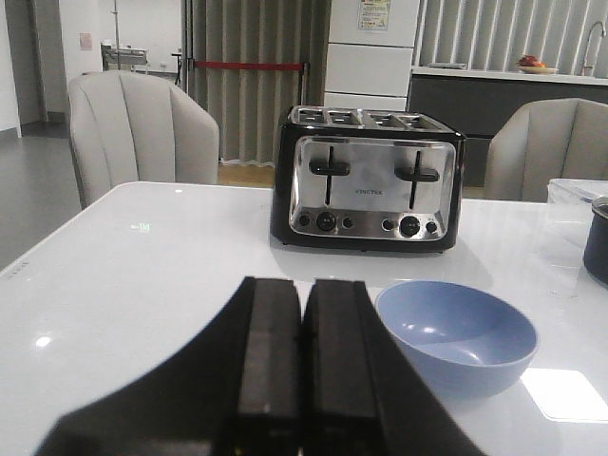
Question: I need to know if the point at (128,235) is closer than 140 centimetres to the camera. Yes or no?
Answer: yes

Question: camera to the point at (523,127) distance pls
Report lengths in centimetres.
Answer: I'd say 164.3 centimetres.

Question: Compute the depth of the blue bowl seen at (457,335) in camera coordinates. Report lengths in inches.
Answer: That's 17.9 inches.

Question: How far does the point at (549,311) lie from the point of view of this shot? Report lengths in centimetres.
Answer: I'd estimate 53.8 centimetres.

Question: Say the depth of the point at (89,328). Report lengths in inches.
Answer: 17.8 inches or so.

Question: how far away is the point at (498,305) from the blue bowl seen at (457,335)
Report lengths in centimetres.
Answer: The distance is about 4.9 centimetres.

